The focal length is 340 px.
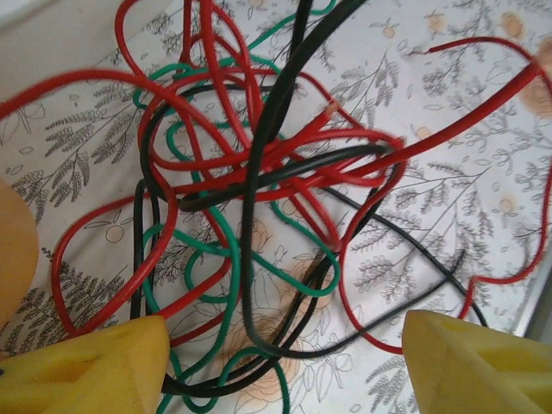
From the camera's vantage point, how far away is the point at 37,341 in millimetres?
142

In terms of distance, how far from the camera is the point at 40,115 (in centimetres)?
16.3

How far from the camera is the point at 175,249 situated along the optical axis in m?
0.163

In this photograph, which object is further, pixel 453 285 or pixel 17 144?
pixel 453 285

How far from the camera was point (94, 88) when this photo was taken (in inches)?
6.76

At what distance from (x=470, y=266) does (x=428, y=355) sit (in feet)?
0.456

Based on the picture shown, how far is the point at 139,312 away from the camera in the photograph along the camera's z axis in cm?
15.1

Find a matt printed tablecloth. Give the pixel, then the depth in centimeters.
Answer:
[431,112], 21.4 centimeters

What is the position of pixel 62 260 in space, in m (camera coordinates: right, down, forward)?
(-0.098, 0.024, 0.151)

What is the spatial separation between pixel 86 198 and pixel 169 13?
11.5cm

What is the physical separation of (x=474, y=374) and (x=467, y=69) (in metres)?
0.229

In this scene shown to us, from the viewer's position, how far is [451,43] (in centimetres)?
22.6

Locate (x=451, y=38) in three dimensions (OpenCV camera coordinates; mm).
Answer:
(121, -118, 232)

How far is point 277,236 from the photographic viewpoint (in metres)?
0.175

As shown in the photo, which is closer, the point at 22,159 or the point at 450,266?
the point at 22,159

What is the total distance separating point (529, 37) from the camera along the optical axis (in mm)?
249

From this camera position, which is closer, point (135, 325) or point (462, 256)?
point (135, 325)

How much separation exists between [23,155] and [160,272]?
0.281 ft
